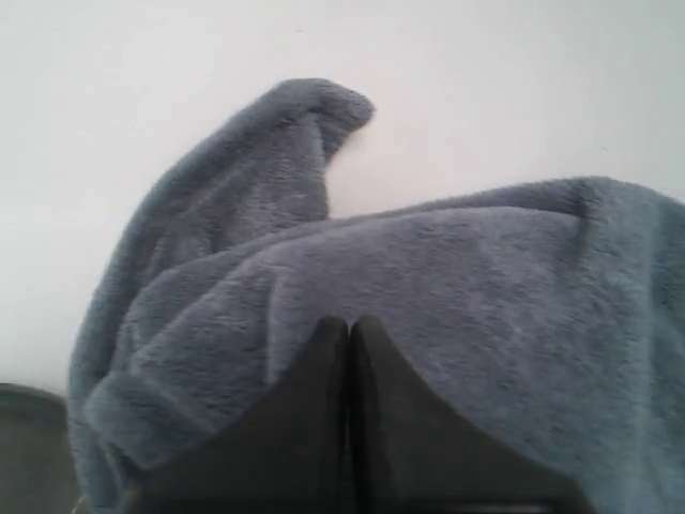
Teleop check — nudging the hand 10 centimetres forward, would it still be short of the fluffy towel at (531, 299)? Return a boolean. false
What's the left-right separation from the fingertips to the fluffy towel (cm)? right 6.4
